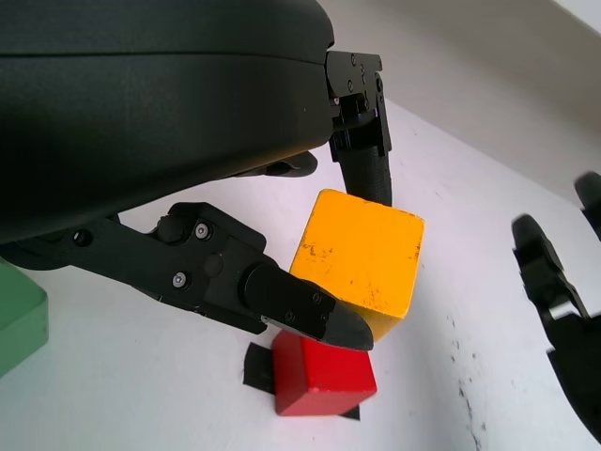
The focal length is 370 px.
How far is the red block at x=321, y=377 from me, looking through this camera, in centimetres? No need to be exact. 22 cm
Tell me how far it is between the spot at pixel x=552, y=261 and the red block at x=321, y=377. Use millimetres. 165 mm
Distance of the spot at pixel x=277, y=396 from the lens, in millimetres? 238 mm
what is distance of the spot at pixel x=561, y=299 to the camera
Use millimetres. 230 mm
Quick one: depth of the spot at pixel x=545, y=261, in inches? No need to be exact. 9 in
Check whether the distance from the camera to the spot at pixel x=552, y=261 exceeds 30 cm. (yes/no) no
